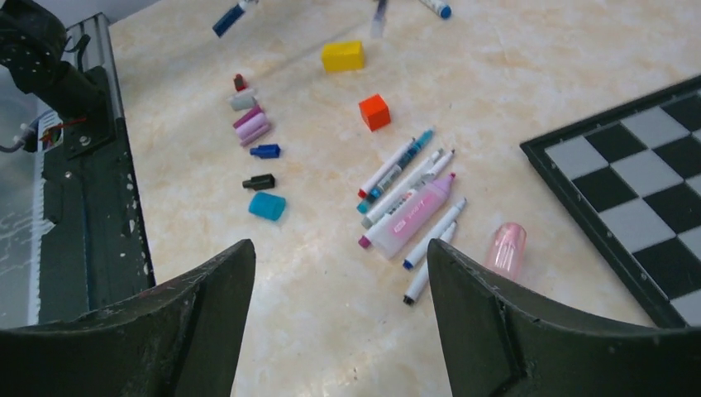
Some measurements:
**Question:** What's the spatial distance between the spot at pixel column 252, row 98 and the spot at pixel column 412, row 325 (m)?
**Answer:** 0.339 meters

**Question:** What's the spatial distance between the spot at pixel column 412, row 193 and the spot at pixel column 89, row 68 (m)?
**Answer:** 0.610 meters

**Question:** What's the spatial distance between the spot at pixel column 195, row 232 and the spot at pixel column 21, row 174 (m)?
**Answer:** 0.314 meters

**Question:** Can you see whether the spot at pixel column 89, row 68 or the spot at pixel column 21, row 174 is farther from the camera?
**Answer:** The spot at pixel column 89, row 68

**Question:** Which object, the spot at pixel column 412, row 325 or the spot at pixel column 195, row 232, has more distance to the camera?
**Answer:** The spot at pixel column 195, row 232

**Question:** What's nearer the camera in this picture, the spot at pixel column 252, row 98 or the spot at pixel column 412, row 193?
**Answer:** The spot at pixel column 412, row 193

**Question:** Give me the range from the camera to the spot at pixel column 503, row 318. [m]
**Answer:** 0.080 meters

